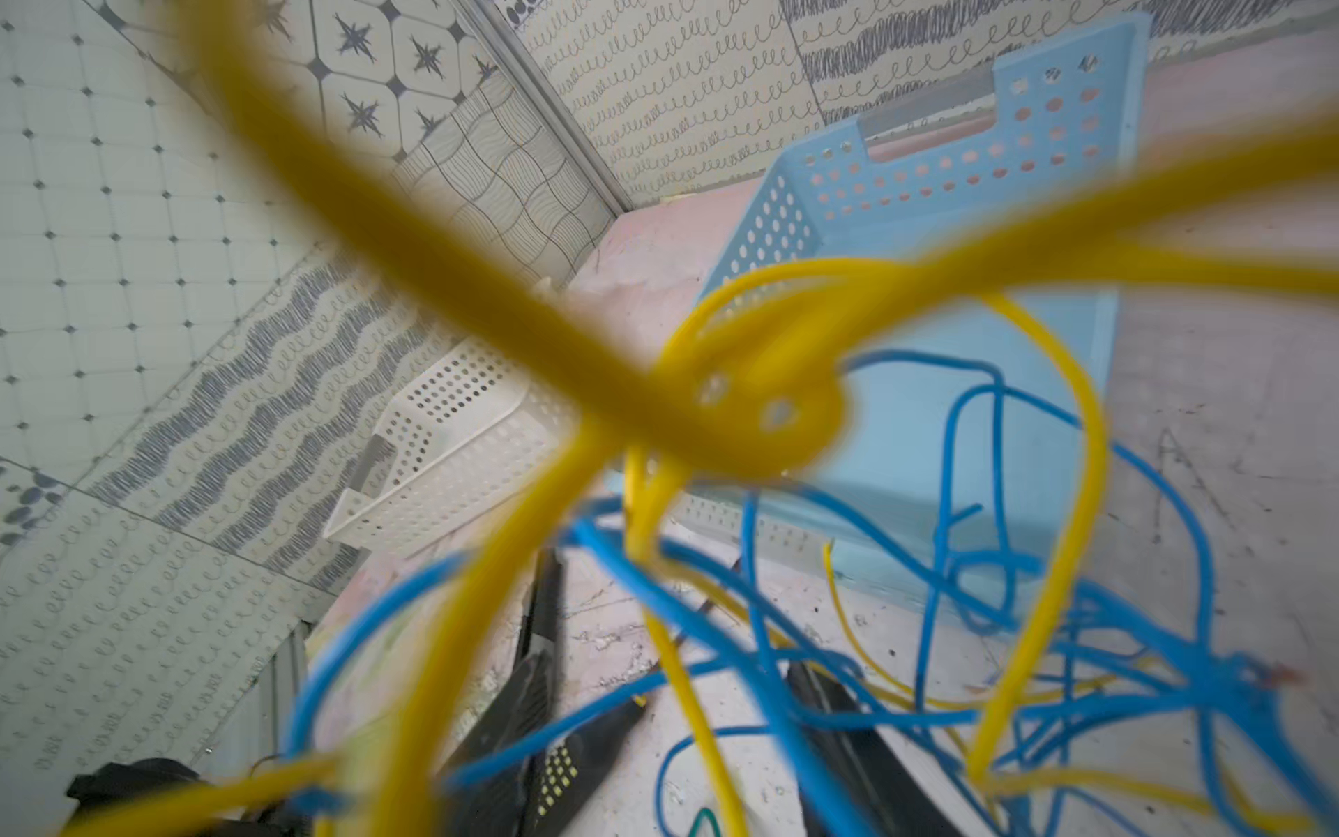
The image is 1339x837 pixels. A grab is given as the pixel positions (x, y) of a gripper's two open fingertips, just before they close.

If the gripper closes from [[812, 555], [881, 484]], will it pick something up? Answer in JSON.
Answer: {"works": true}

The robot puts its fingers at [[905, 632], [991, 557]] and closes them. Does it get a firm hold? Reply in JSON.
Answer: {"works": false, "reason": "slips"}

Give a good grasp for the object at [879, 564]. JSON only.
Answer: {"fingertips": [[825, 625], [901, 500]]}

